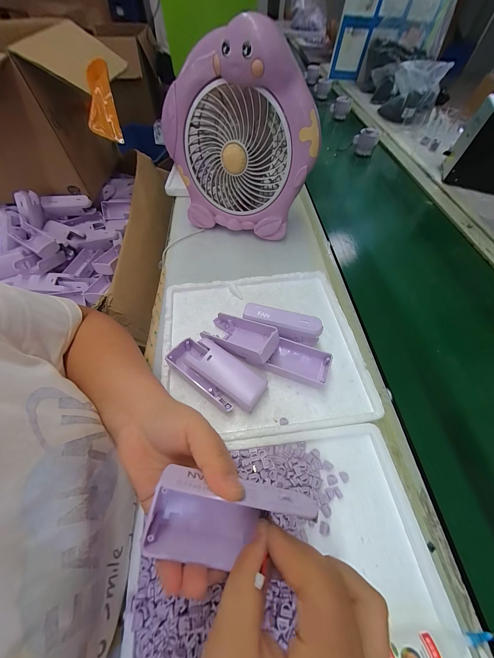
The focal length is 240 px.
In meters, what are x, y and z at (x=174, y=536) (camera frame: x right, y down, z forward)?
(-0.048, 0.140, 0.154)

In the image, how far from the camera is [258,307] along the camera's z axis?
1.073 feet

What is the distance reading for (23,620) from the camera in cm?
11.9

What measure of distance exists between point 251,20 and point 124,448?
0.50 m

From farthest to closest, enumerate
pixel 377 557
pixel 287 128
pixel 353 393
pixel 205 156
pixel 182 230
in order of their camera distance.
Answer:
pixel 182 230, pixel 205 156, pixel 287 128, pixel 353 393, pixel 377 557

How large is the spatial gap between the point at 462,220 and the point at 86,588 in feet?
2.73

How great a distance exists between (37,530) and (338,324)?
0.37 meters

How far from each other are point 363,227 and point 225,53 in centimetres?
186.4

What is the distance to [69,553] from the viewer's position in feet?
0.48

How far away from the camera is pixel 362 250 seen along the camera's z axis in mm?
2045

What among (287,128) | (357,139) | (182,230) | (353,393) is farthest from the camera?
(357,139)

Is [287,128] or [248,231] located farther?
[248,231]

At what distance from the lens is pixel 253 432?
0.27 meters

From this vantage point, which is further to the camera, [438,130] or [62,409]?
[438,130]

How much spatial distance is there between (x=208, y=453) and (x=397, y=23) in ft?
5.60

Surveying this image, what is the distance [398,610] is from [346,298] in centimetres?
37.2

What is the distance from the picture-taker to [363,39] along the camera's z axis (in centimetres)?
109.9

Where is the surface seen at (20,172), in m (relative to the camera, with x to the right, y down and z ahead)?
(-0.503, -0.345, 0.525)

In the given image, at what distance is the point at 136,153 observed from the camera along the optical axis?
691 millimetres

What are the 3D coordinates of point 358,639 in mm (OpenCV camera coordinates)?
(51, 142, 105)

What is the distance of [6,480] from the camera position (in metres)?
0.14

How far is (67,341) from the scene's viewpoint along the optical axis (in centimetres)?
26.1
